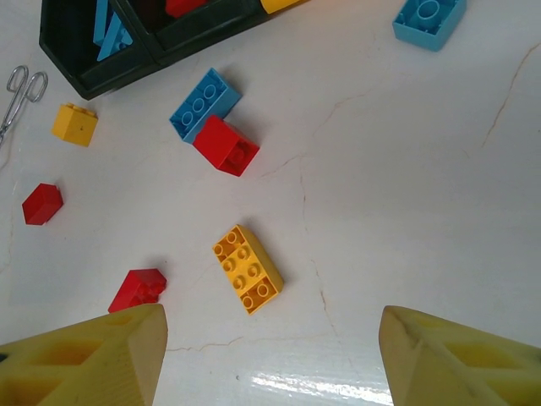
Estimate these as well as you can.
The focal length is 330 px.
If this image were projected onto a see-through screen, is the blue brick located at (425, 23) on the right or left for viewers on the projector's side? Right.
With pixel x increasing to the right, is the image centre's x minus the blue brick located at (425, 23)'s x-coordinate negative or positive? Negative.
